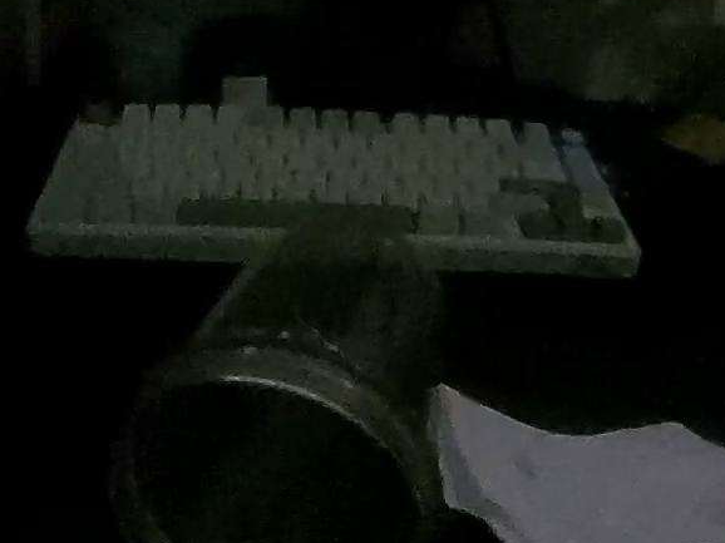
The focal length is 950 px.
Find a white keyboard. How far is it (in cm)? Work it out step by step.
Pixel: (161, 181)
Edge pixels: (50, 175), (611, 196)
Apparent size = sqrt((611 - 50)**2 + (196 - 175)**2) = 561 px
Real size ~ 29.4 cm
Distance = focal length * real size / apparent size = 950 * 29.4 / 561 = 49.8 cm
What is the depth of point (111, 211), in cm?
45.2
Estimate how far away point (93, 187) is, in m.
0.460
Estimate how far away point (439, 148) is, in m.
0.518
